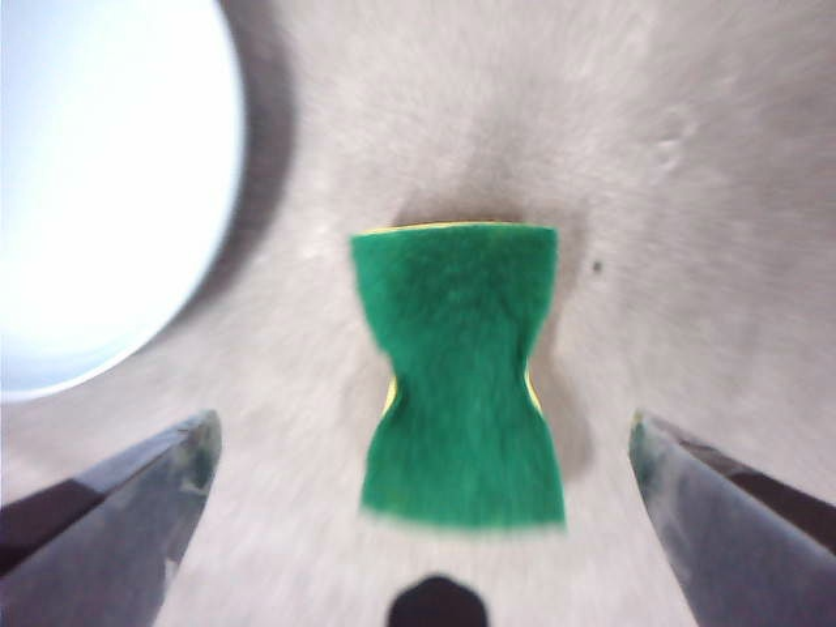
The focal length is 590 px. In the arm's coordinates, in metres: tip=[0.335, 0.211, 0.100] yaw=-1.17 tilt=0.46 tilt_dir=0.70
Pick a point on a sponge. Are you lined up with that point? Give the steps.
Sponge: pixel (460, 372)
Spot straight below the gripper: (453, 402)
Gap right in the image ≈ 0.002 m
Gap up in the image ≈ 0.010 m
Image right, in the arm's axes = (cos(yaw), sin(yaw)) = (cos(-1.17), sin(-1.17)) = (0.390, -0.921)
Image up, in the arm's axes = (-sin(yaw), cos(yaw)) = (0.921, 0.390)
Move = gap right × image right + gap up × image up = 0.002 × (0.390, -0.921) + 0.010 × (0.921, 0.390) = (0.010, 0.002) m
Goal = tip + move = (0.335, 0.211) + (0.010, 0.002) = (0.345, 0.213) m
Distance to move = √(0.010² + 0.002²) = 0.010 m
Lined up (within 0.02 m)? 0.010 < 0.02, so yes
